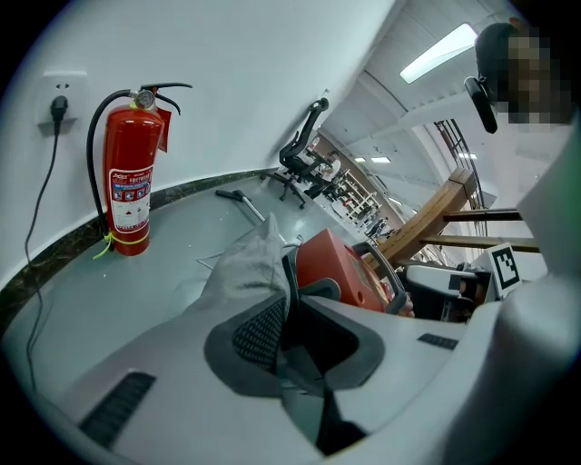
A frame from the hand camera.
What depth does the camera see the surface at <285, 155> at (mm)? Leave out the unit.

1343

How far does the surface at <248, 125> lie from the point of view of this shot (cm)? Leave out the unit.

66.6

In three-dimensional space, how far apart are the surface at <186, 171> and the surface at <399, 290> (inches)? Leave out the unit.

31.0

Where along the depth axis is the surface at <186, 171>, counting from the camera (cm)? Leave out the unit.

50.1

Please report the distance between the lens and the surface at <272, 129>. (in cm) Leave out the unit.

97.7

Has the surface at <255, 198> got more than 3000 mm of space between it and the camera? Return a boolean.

false

